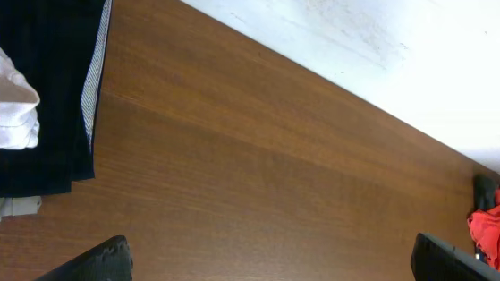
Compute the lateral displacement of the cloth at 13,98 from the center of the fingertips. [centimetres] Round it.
left 18 centimetres
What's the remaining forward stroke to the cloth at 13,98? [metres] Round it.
0.13 metres
